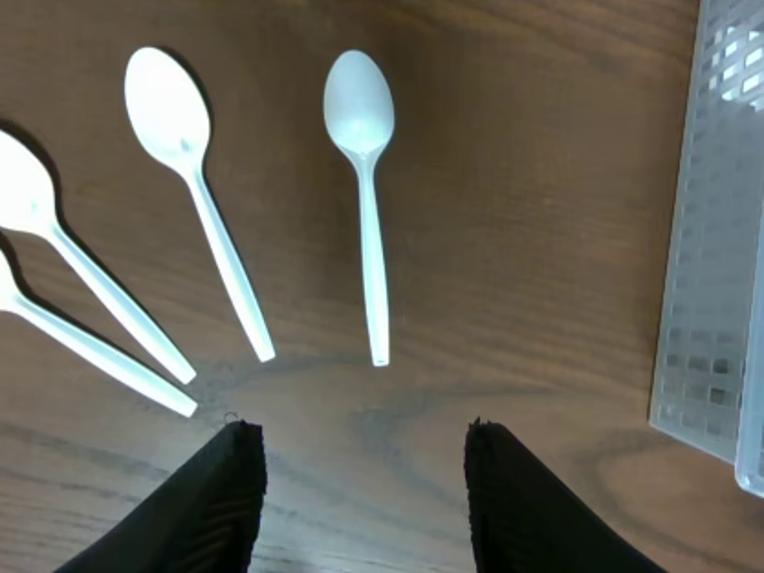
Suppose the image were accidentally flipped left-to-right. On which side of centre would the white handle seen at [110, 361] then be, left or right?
right
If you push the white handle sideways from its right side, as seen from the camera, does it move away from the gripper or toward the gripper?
away from the gripper
